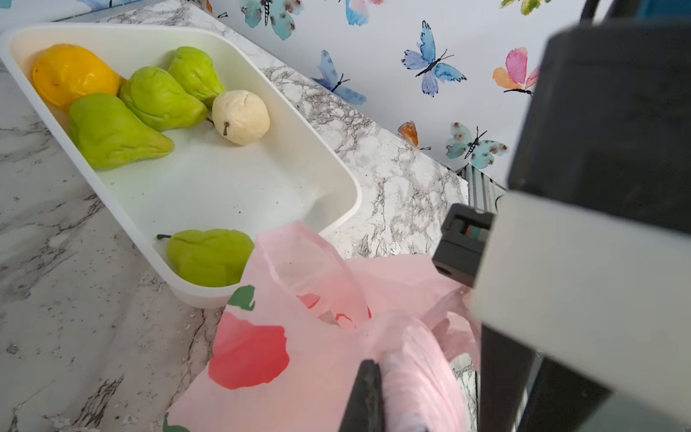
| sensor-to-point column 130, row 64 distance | 40.1 centimetres |
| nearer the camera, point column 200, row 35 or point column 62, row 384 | point column 62, row 384 |
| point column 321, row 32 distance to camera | 64.3 centimetres |
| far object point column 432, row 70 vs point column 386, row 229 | point column 432, row 70 |
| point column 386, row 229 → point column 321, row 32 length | 44.6 centimetres |
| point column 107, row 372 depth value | 26.5 centimetres |
